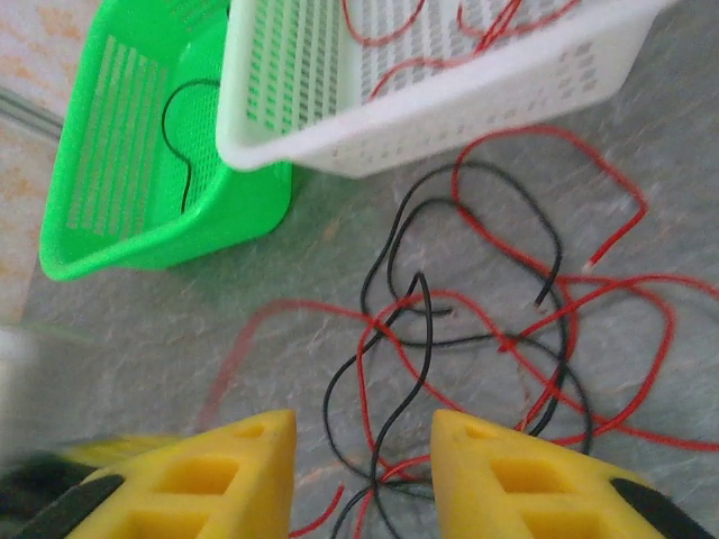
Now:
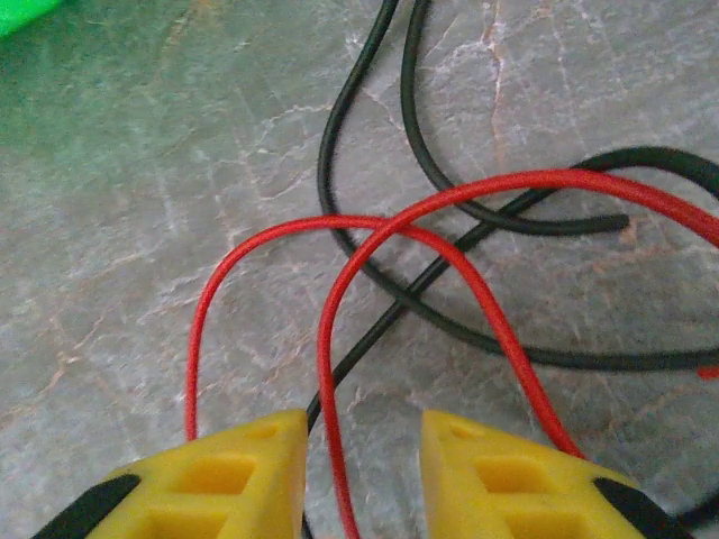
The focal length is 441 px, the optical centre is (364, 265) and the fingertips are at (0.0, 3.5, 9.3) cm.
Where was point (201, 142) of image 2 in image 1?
[318, 284]
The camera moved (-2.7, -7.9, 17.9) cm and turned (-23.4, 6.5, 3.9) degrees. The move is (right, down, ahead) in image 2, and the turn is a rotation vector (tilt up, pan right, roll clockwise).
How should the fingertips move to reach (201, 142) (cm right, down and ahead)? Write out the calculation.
Same point in image 1: (318, 284)
Lens distortion: small
Without the rotation = (318, 284) rotated by (23.4, -6.5, -3.9) degrees = (256, 100)
Disparity in x = 256 − 201 = 55 px
Pixels from centre = 256 − 364 = -108 px
Depth = (focal length × move right − pixels from centre × move ahead) / disparity = (441 × (-2.7) − (-108) × 17.9) / 55 = (-1190.7 − (-1933.2)) / 55 = 742.5 / 55 = 13.5 cm
Right of the camera = (x − centre x) × depth / focal length = (201 − 364) × 13.5 / 441 = -5.0 cm
Down from the camera = (y − centre y) × depth / focal length = (142 − 265) × 13.5 / 441 = -3.8 cm
From the fingertips = (right, down, depth) − fingertips = (-5.0, -3.8, 13.5) − (0.0, 3.5, 9.3) = (-5.0, -7.3, 4.2) cm
Is that point where the fingertips would close? no
